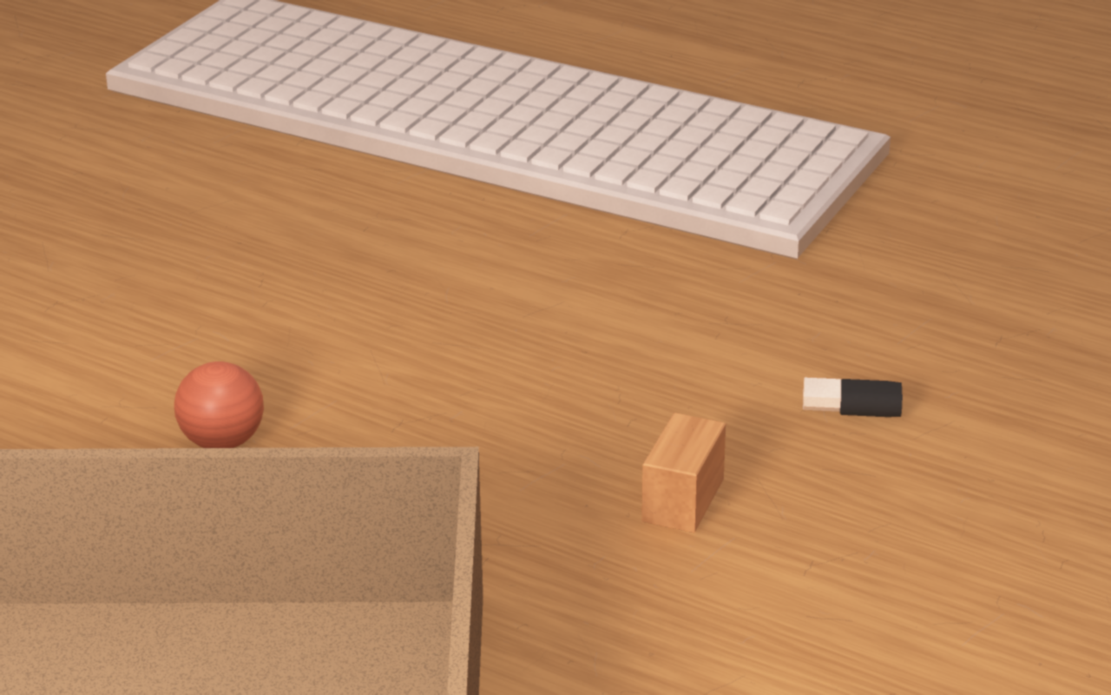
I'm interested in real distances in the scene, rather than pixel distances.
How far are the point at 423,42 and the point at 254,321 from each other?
0.30 m

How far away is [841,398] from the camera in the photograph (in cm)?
107.0

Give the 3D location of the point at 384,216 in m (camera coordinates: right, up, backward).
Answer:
(-0.090, 0.069, -1.239)

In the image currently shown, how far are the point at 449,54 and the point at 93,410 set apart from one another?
380 mm

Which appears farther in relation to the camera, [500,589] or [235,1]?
[235,1]

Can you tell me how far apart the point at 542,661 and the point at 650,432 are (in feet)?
0.55

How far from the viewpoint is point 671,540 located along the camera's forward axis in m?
1.00

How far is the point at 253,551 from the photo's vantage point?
94.4 centimetres

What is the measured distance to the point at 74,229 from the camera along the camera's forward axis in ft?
4.03

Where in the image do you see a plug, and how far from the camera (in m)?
(853, 396), 1.069 m

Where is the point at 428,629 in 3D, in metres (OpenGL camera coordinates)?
(-0.051, -0.113, -0.943)

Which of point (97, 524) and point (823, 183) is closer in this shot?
point (97, 524)

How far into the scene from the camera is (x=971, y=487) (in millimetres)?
1028

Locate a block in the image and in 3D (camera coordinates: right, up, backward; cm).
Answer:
[683, 473], at (5.4, -5.3, -98.6)

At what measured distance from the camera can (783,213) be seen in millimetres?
1204

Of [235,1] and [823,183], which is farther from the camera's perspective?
[235,1]

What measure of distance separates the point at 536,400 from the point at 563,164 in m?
0.21

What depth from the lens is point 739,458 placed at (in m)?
1.05

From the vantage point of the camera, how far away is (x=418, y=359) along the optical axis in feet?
3.67
